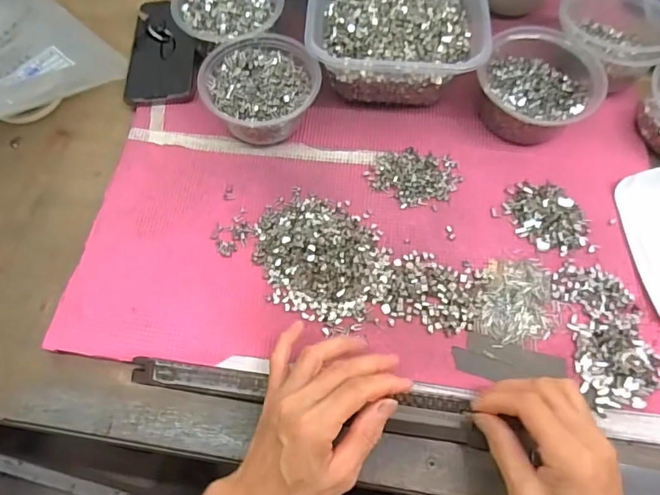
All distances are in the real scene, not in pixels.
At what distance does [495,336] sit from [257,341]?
0.197 meters

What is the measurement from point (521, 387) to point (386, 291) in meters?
0.129

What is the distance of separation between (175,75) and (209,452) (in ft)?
1.315

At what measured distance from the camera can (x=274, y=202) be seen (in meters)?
0.460

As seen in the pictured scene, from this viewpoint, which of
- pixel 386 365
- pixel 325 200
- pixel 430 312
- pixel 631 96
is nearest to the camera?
pixel 386 365

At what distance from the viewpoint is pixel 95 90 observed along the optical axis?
52.9 centimetres

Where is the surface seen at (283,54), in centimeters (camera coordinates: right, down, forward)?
(-4.6, -19.1, 47.9)

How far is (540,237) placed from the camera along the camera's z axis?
1.467 feet

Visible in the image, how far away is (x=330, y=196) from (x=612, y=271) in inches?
10.14

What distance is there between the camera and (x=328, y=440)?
312mm

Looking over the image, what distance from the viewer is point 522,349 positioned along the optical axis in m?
0.405

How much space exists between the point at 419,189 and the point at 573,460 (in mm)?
258

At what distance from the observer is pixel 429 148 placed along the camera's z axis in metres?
0.500

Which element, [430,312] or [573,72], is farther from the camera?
[573,72]

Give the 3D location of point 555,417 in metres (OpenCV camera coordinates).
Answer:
(0.142, 0.108, 0.313)

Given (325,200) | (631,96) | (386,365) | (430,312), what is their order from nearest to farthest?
(386,365), (430,312), (325,200), (631,96)

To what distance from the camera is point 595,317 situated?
1.362 feet

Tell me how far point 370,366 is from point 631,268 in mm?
257

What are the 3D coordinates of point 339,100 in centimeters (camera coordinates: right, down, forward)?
(0.9, -15.5, 51.3)

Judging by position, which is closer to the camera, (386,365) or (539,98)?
(386,365)

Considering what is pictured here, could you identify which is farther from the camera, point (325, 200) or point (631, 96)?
point (631, 96)

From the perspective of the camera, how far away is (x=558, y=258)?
17.36 inches

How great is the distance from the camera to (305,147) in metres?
0.494
